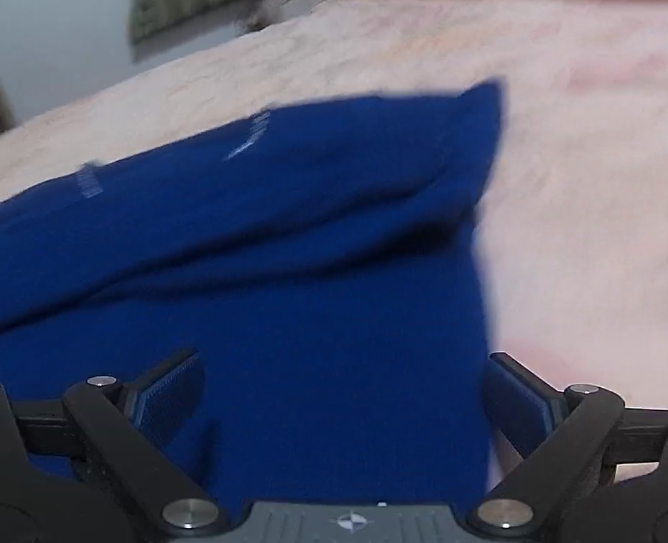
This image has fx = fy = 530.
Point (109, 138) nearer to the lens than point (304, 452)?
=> nope
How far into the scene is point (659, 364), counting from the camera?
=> approximately 5.4 inches
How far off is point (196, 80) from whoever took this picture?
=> approximately 23.0 inches
